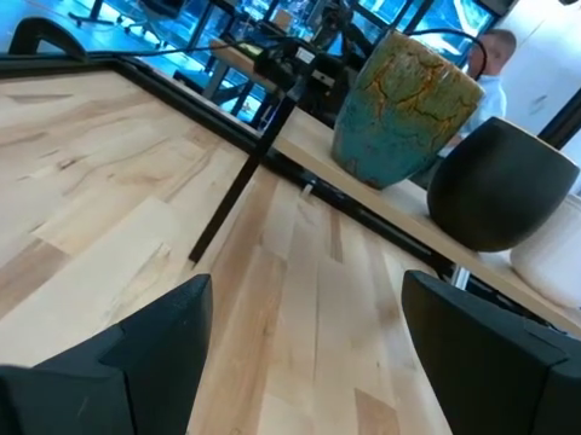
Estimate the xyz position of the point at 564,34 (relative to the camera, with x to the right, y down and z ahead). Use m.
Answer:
(2.330, -1.563, 3.449)

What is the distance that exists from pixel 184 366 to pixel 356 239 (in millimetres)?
630

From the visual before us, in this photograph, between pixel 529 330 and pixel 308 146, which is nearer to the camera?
pixel 529 330

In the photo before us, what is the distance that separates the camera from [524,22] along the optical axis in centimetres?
344.7

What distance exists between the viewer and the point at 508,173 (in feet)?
1.148

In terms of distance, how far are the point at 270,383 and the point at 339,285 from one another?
22.7cm

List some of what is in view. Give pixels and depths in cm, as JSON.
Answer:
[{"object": "mugs", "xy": [402, 111], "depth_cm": 31.8}]

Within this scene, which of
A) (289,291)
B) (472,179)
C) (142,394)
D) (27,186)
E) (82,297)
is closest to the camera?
(142,394)

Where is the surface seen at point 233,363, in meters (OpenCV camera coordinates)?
(-0.045, 0.114, 0.302)

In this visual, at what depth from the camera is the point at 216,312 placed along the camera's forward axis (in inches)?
13.33

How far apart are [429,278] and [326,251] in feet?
1.572

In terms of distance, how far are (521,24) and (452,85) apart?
13.012ft

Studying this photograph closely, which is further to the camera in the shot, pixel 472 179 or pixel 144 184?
pixel 144 184

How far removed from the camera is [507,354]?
0.067 meters

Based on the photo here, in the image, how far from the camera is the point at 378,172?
1.164 feet

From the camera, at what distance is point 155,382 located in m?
0.066

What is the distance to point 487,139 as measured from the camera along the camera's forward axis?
36.0cm

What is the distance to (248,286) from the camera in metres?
0.397
